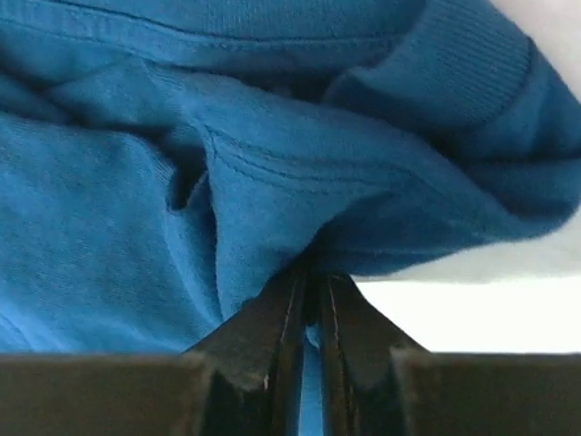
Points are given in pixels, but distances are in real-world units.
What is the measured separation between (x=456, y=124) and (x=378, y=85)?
0.064 ft

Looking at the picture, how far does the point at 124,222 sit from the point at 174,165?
0.028 meters

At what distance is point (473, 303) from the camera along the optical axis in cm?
13.8

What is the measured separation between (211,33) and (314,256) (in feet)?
0.199

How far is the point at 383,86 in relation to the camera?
10.6 centimetres

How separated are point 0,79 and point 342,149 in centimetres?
9.9

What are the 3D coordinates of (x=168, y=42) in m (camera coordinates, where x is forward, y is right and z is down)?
(0.121, -0.028, -0.041)

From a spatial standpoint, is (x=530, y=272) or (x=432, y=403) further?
(x=530, y=272)

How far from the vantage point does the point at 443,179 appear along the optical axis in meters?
0.112

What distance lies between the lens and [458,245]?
0.413 feet

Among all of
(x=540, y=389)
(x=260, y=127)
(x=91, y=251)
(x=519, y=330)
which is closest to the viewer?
(x=540, y=389)

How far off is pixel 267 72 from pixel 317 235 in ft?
0.142

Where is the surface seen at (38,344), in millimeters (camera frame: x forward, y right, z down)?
(197, -92, 46)

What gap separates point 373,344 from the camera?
0.082m

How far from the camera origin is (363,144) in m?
0.112

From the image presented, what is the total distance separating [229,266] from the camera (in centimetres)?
14.0

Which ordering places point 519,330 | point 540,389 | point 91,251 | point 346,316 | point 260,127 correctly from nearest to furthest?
point 540,389 → point 346,316 → point 260,127 → point 519,330 → point 91,251

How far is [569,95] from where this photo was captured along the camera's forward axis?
0.318ft

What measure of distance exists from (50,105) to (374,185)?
0.311 ft

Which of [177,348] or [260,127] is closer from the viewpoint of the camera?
[260,127]

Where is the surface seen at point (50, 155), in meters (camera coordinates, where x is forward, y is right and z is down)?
(0.154, -0.069, -0.018)

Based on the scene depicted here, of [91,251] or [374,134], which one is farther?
[91,251]

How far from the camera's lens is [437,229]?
0.408 ft
